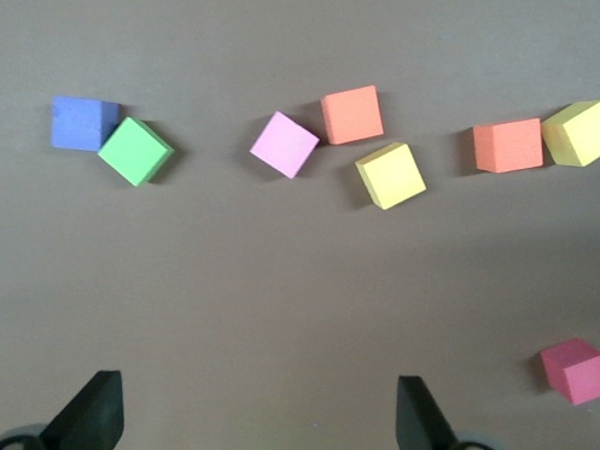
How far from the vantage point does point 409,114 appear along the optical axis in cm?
63.3

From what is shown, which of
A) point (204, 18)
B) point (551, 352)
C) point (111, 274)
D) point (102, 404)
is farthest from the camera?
point (551, 352)

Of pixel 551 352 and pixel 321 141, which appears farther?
pixel 551 352

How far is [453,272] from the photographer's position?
0.68 meters

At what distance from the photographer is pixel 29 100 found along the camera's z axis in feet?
1.98

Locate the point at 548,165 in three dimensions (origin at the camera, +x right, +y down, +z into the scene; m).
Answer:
(0.347, -0.083, 0.656)

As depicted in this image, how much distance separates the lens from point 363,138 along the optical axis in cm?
63.5

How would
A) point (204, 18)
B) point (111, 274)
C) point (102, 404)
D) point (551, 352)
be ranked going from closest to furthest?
1. point (102, 404)
2. point (204, 18)
3. point (111, 274)
4. point (551, 352)

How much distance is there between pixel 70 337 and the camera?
2.186ft

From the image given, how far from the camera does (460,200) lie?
2.161 ft

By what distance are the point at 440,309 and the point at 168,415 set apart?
0.43 meters

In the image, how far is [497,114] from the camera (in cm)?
63.9

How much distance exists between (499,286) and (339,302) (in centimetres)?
23.4

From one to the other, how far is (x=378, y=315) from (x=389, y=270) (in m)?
0.07

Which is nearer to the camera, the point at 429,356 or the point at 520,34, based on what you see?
the point at 520,34

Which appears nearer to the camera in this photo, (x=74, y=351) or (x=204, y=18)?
(x=204, y=18)

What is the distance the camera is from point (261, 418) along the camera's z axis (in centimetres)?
70.5

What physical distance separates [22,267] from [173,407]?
0.30 metres

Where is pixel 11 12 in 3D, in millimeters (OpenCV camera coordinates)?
(-369, -272, 583)

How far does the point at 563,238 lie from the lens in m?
0.68

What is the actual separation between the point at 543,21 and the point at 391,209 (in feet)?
1.04

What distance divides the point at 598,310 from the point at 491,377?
18.4cm

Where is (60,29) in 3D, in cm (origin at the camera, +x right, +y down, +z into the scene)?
(-30.8, -25.2, 59.0)
